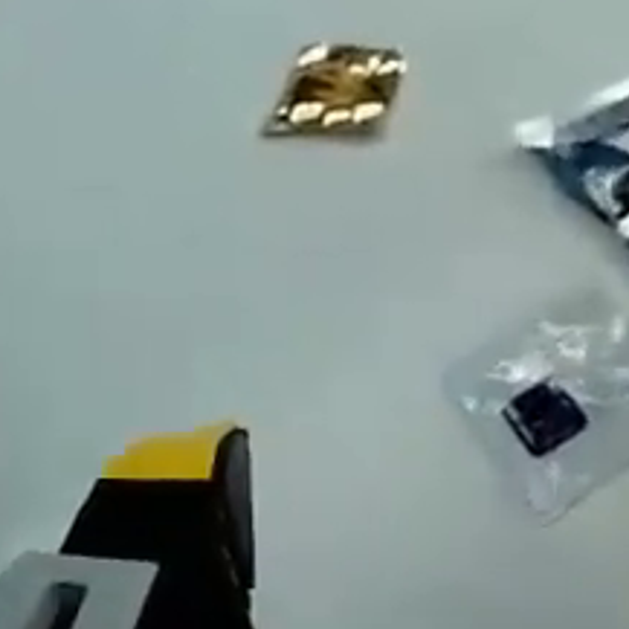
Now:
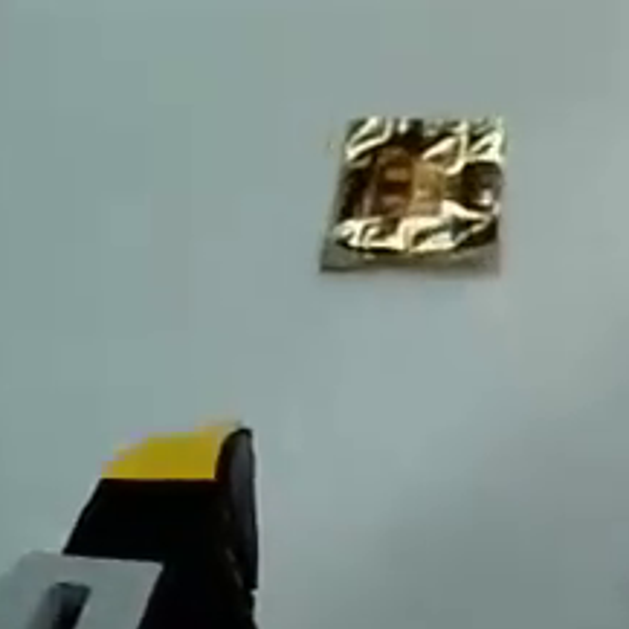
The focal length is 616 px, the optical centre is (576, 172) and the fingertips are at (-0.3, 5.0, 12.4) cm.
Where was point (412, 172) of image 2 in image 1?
[338, 77]
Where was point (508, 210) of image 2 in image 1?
[399, 102]
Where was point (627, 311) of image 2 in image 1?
[469, 170]
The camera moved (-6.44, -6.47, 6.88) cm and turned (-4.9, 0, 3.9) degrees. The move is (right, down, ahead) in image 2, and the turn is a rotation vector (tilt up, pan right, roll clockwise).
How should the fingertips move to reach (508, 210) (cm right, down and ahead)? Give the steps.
Match in image 1: (399, 102)
Lens distortion: small
Corrected for the turn = (399, 102) rotated by (4.9, 0, -3.9) degrees = (391, 60)
Parallax in y = 60 - 210 = -150 px
Pixels from centre = 60 - 172 = -112 px
Depth = (focal length · move down - pixels from centre · move ahead) / parallax = (616 · (-6.47) - (-112) · 6.88) / (-150) = (-3985.52 - (-770.56)) / (-150) = -3214.96 / (-150) = 21.4 cm
Right of the camera = (x - centre x) · depth / focal length = (508 - 576) · 21.4 / 616 = -2.4 cm
Down from the camera = (y - centre y) · depth / focal length = (210 - 172) · 21.4 / 616 = 1.3 cm
From the fingertips = (right, down, depth) - fingertips = (-2.4, 1.3, 21.4) - (-0.3, 5.0, 12.4) = (-2.1, -3.7, 9.0) cm
If I closed now, would that point be between the fingertips? no
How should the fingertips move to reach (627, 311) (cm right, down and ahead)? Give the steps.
Match in image 1: (469, 170)
Lens distortion: small
Corrected for the turn = (469, 170) rotated by (4.9, 0, -3.9) degrees = (467, 125)
Parallax in y = 125 - 311 = -186 px
Pixels from centre = 125 - 172 = -47 px
Depth = (focal length · move down - pixels from centre · move ahead) / parallax = (616 · (-6.47) - (-47) · 6.88) / (-186) = (-3985.52 - (-323.36)) / (-186) = -3662.16 / (-186) = 19.7 cm
Right of the camera = (x - centre x) · depth / focal length = (627 - 576) · 19.7 / 616 = 1.6 cm
Down from the camera = (y - centre y) · depth / focal length = (311 - 172) · 19.7 / 616 = 4.4 cm
From the fingertips = (right, down, depth) - fingertips = (1.6, 4.4, 19.7) - (-0.3, 5.0, 12.4) = (1.9, -0.6, 7.3) cm
If I closed now, would that point be between the fingertips? no
